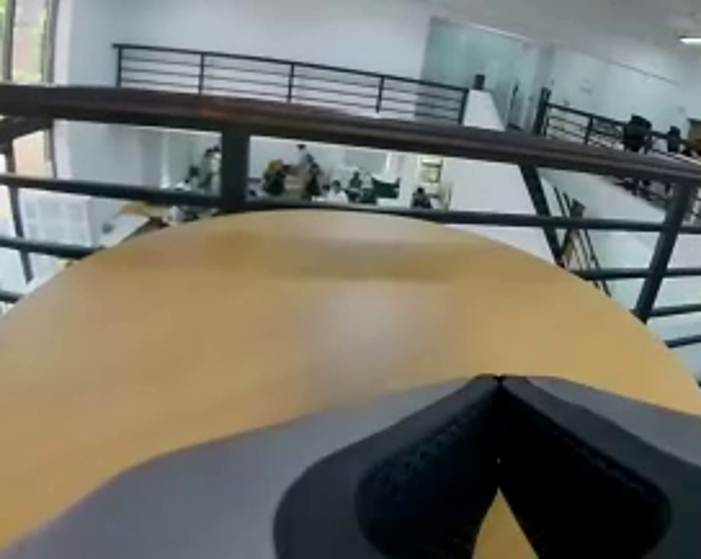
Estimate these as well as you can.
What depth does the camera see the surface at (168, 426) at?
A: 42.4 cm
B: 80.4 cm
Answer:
A
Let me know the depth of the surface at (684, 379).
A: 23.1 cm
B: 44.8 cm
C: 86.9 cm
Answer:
B
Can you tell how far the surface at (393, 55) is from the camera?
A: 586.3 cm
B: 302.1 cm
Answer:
A
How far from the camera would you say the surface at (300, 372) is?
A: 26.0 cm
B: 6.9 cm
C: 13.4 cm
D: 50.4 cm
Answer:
D
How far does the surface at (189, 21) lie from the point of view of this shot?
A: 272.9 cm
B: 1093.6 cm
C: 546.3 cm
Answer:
C
